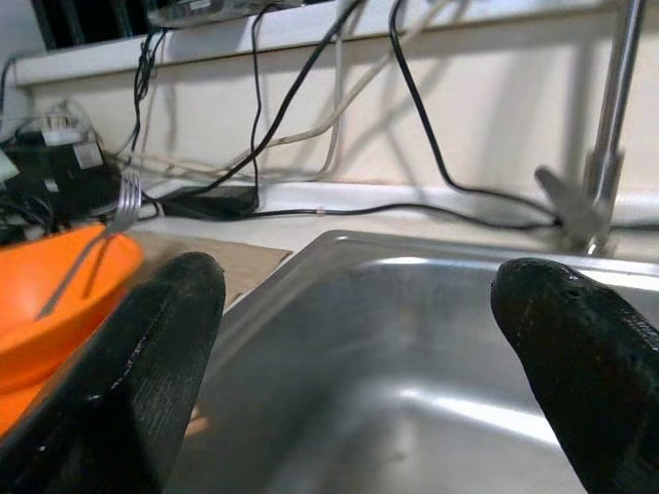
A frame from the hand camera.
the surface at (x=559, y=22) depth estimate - 37.6 centimeters
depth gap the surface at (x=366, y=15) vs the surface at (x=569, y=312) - 33.9 centimeters
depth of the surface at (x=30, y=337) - 21.9 centimeters
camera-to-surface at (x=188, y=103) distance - 59.6 centimeters
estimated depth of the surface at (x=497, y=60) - 41.0 centimeters
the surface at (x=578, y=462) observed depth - 7.4 centimeters
